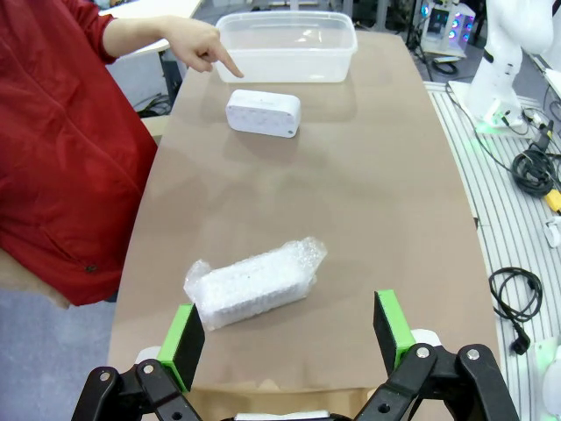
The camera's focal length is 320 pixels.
| viewer distance to the spot at pixel column 474, row 157 | 0.745 m |
| 3D distance between the spot at pixel column 466, row 81 and the spot at pixel column 474, row 157 | 2.091 m |
| more distant: the spot at pixel column 414, row 30 or the spot at pixel column 81, row 146 | the spot at pixel column 414, row 30 |
| closer: the spot at pixel column 358, row 12 or the spot at pixel column 518, row 191 | the spot at pixel column 518, row 191 |
| the spot at pixel column 466, row 81 behind the spot at pixel column 280, row 128 (depth) | 1.663 m |
| range the spot at pixel column 518, row 191 to the spot at pixel column 358, row 12 | 2.507 m |
